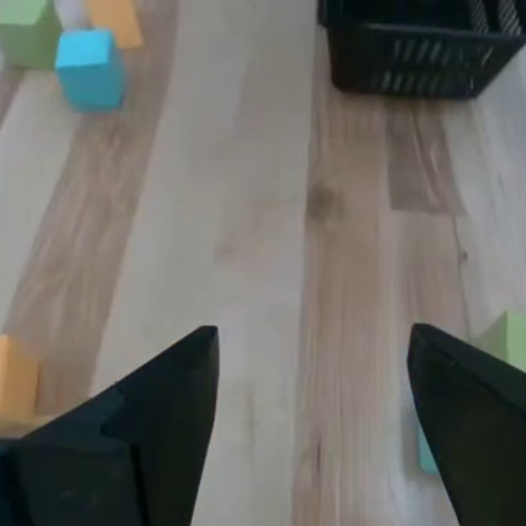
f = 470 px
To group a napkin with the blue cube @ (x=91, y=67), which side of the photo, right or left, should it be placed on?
Left
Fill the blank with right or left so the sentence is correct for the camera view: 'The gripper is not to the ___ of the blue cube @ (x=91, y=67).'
Left
